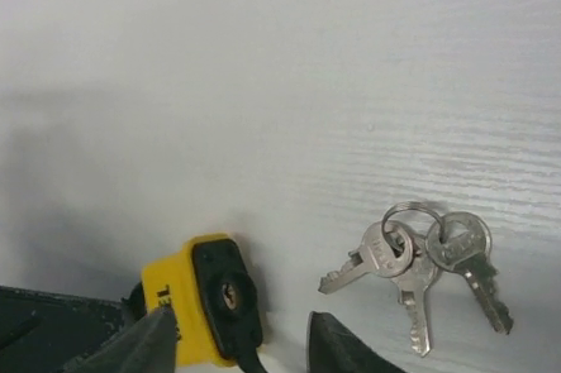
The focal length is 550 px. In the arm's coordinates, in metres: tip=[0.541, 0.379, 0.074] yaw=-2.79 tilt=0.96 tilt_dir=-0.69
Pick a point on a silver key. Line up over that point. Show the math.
Silver key: pixel (376, 259)
Where the gripper would land: (335, 292)
Offset right in the picture ≈ 0.015 m
Offset up in the picture ≈ 0.013 m
Picture right, in the arm's axes = (cos(yaw), sin(yaw)) = (cos(-2.79), sin(-2.79)) = (-0.939, -0.344)
Picture up, in the arm's axes = (-sin(yaw), cos(yaw)) = (0.344, -0.939)
Move = offset right * picture right + offset up * picture up = 0.015 * (-0.939, -0.344) + 0.013 * (0.344, -0.939) = (-0.010, -0.017) m
Goal = tip + move = (0.541, 0.379) + (-0.010, -0.017) = (0.531, 0.362) m
Length of the move = sqrt((-0.010)^2 + (-0.017)^2) = 0.01972 m
Already lined up (within 0.02 m)? 0.01972 < 0.02, so yes
